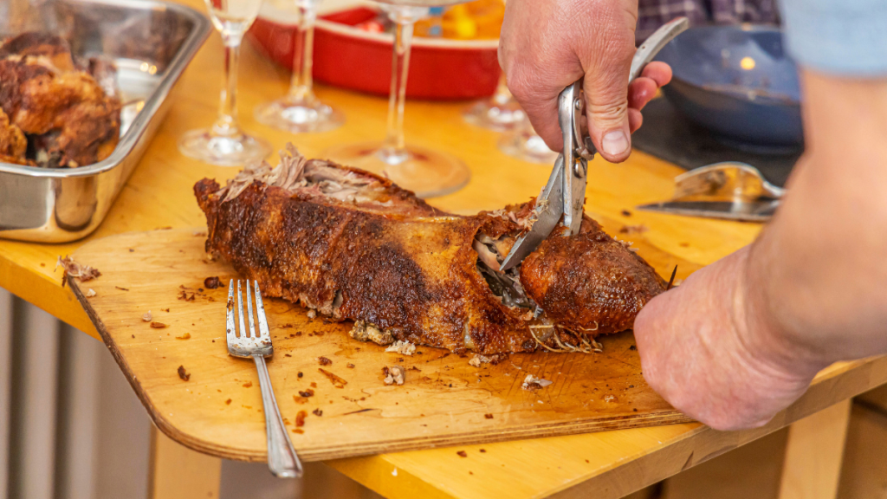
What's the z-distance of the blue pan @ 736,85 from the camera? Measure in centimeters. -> 136 centimeters
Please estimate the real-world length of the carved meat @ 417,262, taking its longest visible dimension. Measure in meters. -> 0.34 meters
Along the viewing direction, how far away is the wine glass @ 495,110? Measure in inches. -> 55 inches
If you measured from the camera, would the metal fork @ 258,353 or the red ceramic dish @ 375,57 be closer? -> the metal fork
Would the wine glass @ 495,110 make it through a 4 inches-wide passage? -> yes
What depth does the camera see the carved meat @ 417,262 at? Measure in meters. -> 0.96 meters
